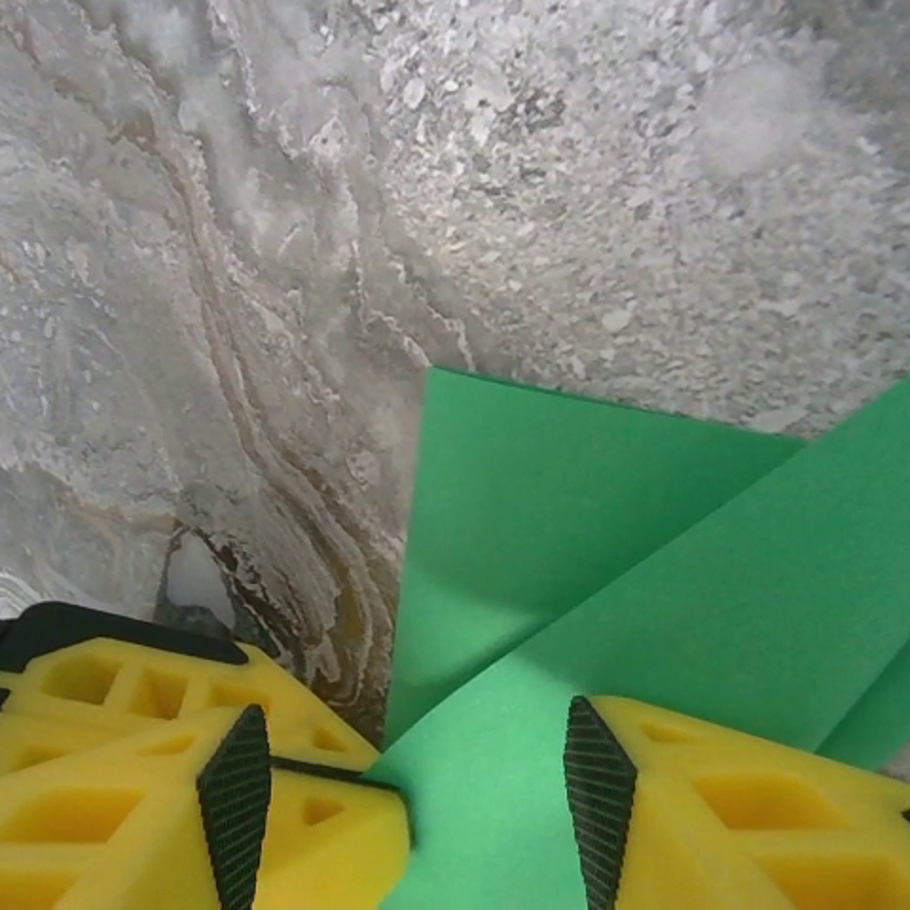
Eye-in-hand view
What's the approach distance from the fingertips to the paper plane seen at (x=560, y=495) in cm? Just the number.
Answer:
2.0
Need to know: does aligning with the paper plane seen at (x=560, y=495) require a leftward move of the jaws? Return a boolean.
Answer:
False
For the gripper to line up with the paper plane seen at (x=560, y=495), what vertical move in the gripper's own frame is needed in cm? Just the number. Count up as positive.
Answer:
+2.4
